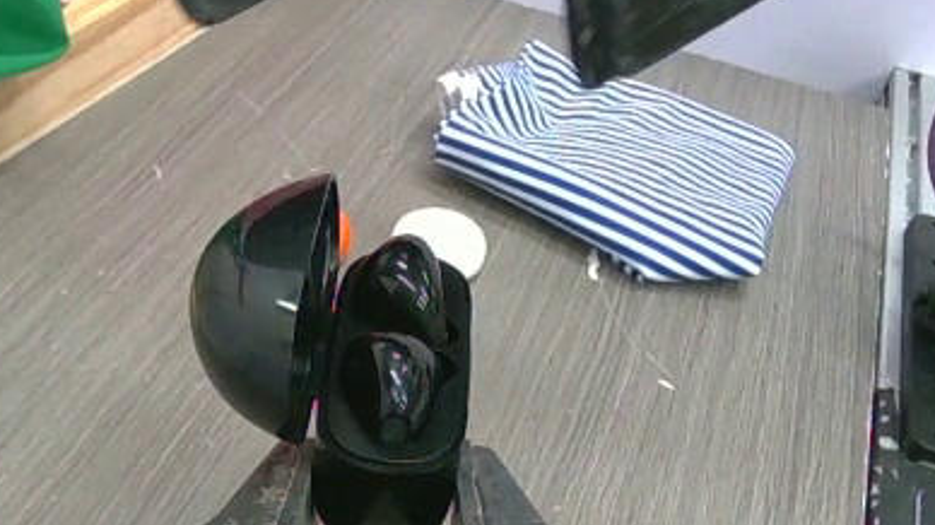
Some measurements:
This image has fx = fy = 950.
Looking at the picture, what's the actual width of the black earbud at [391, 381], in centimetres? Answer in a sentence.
The estimated width of the black earbud at [391, 381] is 1.2 cm.
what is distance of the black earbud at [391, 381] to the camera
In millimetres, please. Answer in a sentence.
Looking through the camera, the black earbud at [391, 381] is about 121 mm away.
